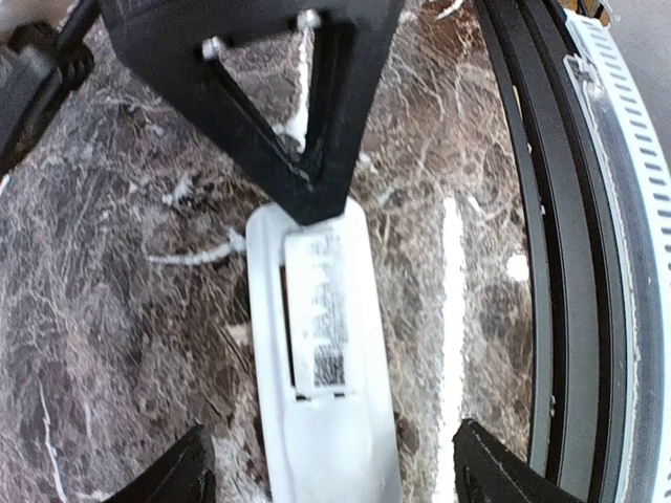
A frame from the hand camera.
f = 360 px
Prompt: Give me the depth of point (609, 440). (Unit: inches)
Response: The z-distance from the camera to point (609, 440) is 4.7 inches.

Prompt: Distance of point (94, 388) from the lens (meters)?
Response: From where the picture was taken, point (94, 388) is about 0.140 meters away.

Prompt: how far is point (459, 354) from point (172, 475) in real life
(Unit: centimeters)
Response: The distance from point (172, 475) to point (459, 354) is 11.7 centimeters.

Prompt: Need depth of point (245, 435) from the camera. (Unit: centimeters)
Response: In this image, the depth of point (245, 435) is roughly 13.3 centimeters.

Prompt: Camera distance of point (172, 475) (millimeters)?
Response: In this image, the depth of point (172, 475) is roughly 65 millimeters.

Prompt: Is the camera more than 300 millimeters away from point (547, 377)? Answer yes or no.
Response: No

